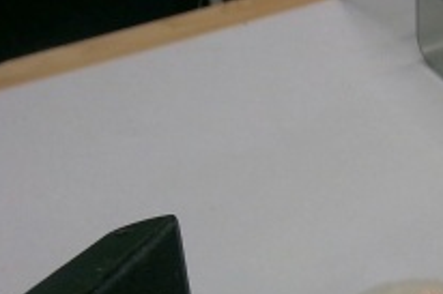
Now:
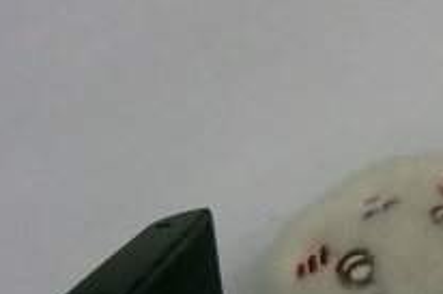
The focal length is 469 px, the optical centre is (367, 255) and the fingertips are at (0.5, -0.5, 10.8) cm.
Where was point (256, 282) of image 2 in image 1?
out of view
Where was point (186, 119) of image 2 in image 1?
[233, 248]
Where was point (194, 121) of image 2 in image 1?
[240, 250]
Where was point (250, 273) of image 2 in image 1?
out of view
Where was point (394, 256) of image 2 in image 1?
out of view
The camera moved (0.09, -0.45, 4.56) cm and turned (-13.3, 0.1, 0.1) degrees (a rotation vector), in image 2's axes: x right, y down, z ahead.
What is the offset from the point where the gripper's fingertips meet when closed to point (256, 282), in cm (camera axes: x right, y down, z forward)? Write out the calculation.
In image 1: out of view, so can't triangulate
Estimated depth ≈ 12.5 cm
Right of the camera = (x - centre x) * depth / focal length = (256 - 367) * 12.5 / 469 = -3.0 cm
Down from the camera = (y - centre y) * depth / focal length = (282 - 255) * 12.5 / 469 = 0.7 cm
Offset = (right, down, depth) - fingertips = (-3.0, 0.7, 12.5) - (0.5, -0.5, 10.8) = (-3.5, 1.2, 1.7) cm
Between the fingers? maybe
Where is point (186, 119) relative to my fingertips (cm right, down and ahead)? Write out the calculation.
In image 1: (233, 248)
Lens distortion: small
Corrected for the turn = (233, 248) rotated by (13.3, -0.1, -0.1) degrees = (228, 137)
Parallax in x = 228 - 186 = 42 px
Pixels from centre = 228 - 367 = -139 px
Depth = (focal length * move right - pixels from centre * move ahead) / parallax = (469 * 0.09 - (-139) * 4.56) / 42 = (42.21 - (-633.84)) / 42 = 676.05 / 42 = 16.1 cm
Right of the camera = (x - centre x) * depth / focal length = (186 - 367) * 16.1 / 469 = -6.2 cm
Down from the camera = (y - centre y) * depth / focal length = (119 - 255) * 16.1 / 469 = -4.7 cm
Offset = (right, down, depth) - fingertips = (-6.2, -4.7, 16.1) - (0.5, -0.5, 10.8) = (-6.7, -4.2, 5.3) cm
Between the fingers? no
